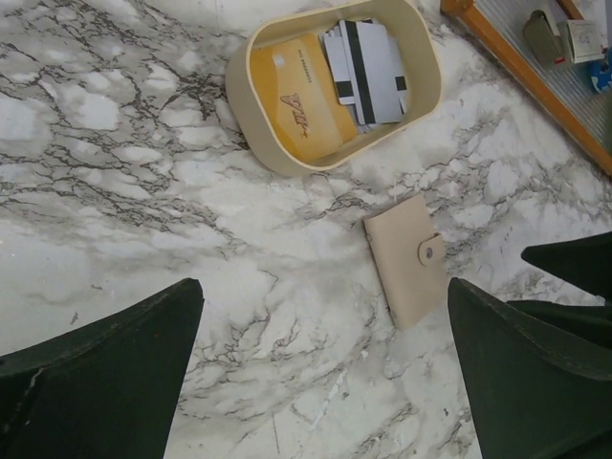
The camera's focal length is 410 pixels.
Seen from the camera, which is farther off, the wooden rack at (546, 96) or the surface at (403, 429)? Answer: the wooden rack at (546, 96)
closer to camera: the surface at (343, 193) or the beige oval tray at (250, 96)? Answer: the beige oval tray at (250, 96)
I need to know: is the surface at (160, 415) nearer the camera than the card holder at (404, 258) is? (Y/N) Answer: Y
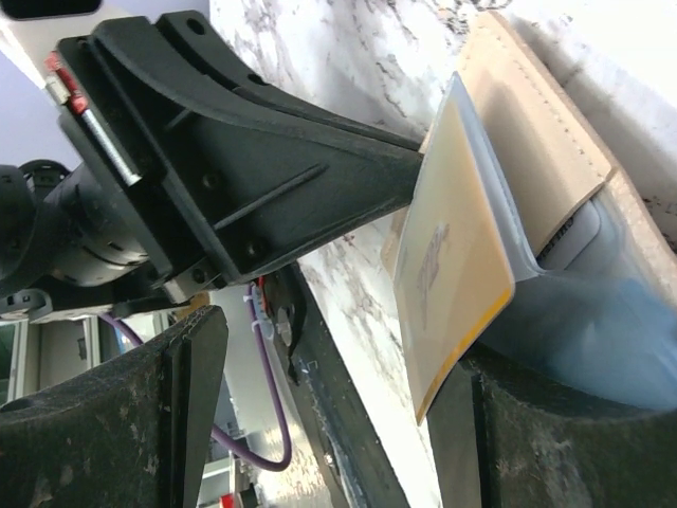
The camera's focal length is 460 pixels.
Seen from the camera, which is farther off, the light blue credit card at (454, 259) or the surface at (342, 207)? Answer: the surface at (342, 207)
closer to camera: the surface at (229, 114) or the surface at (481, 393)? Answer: the surface at (481, 393)
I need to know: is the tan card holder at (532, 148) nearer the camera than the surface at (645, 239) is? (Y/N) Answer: N
